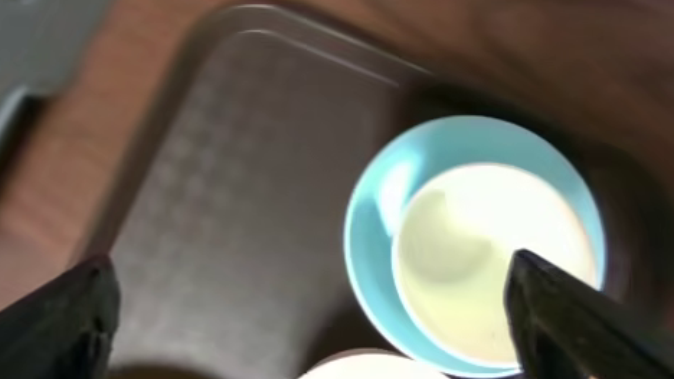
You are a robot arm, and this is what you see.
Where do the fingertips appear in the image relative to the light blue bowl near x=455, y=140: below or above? Below.
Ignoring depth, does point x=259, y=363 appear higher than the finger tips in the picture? Nope.
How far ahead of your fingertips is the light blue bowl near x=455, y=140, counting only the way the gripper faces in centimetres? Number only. 12.2
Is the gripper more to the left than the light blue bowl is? Yep.
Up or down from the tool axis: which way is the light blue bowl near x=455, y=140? down
